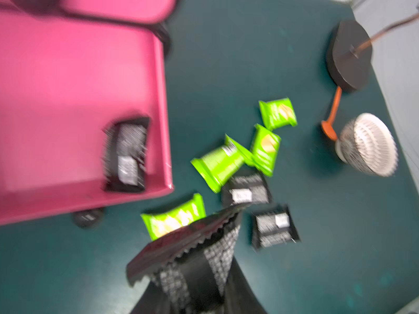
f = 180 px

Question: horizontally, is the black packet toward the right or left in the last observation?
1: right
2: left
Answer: 2

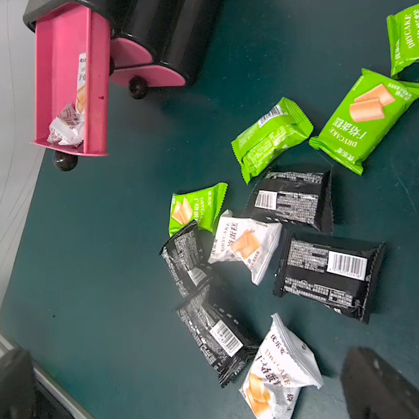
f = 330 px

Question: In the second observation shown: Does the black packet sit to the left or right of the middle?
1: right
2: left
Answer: 1

